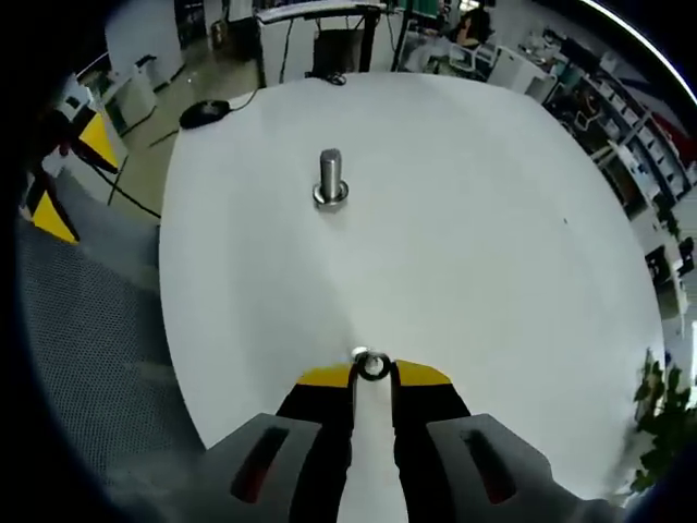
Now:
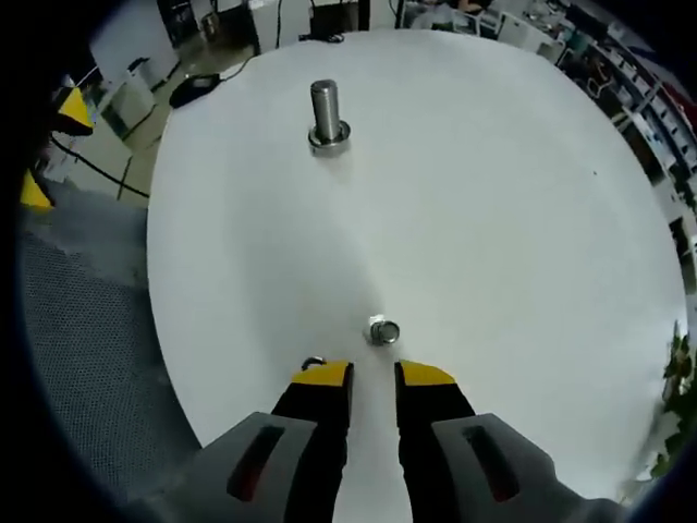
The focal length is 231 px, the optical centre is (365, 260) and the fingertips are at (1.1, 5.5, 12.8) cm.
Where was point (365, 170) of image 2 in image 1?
[358, 226]
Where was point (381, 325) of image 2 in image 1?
[364, 355]
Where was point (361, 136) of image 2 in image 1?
[357, 188]
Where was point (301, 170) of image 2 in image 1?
[304, 221]
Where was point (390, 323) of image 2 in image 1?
[368, 353]
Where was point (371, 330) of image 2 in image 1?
[355, 360]
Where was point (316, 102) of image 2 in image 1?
[323, 170]
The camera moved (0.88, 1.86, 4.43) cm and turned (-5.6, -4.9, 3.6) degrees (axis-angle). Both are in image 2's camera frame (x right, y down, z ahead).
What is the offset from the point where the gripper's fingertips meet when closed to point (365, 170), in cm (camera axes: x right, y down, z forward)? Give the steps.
In image 1: (358, 226)
Lens distortion: too large to triangulate
Estimated depth ≈ 18.2 cm
Right of the camera ≈ 0.0 cm
Down from the camera ≈ -7.5 cm
From the fingertips = (right, down, depth) - fingertips = (0.0, -7.5, 18.2) - (1.1, 5.5, 12.8) = (-1.1, -13.0, 5.4) cm
Between the fingers? no
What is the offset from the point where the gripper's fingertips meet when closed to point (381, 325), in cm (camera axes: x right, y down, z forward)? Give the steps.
In image 1: (364, 355)
Lens distortion: small
Corrected for the turn = (364, 355) rotated by (5.6, 4.9, -3.6) degrees = (389, 329)
Shift in x = 389 - 381 = 8 px, too small to triangulate
Estimated depth ≈ 14.0 cm
Right of the camera ≈ 1.0 cm
Down from the camera ≈ 4.1 cm
From the fingertips = (right, down, depth) - fingertips = (1.0, 4.1, 14.0) - (1.1, 5.5, 12.8) = (-0.1, -1.4, 1.2) cm
Between the fingers? maybe
